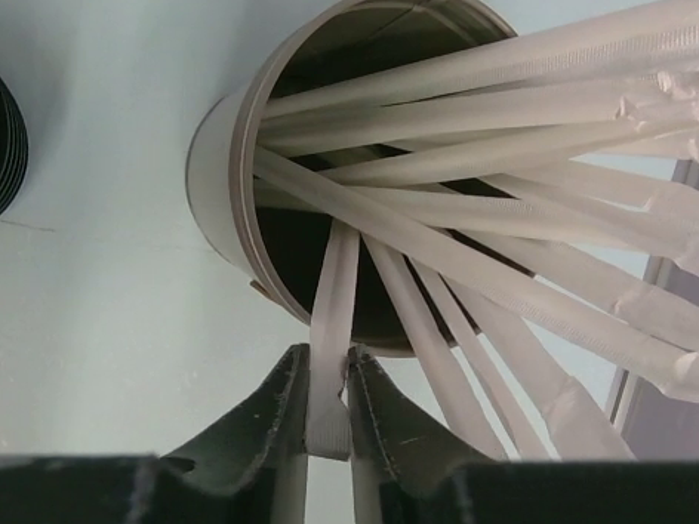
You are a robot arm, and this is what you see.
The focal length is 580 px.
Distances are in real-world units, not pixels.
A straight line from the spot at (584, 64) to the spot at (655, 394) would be 362 millimeters long.
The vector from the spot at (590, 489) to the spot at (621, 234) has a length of 144 millimeters.
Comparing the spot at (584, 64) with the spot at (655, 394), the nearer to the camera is the spot at (584, 64).
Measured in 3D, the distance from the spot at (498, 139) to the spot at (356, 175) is 60 millimeters.
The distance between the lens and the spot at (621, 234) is 162 millimeters.
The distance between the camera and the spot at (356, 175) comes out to 225 millimeters.
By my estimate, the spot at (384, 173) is 217 millimeters from the camera.
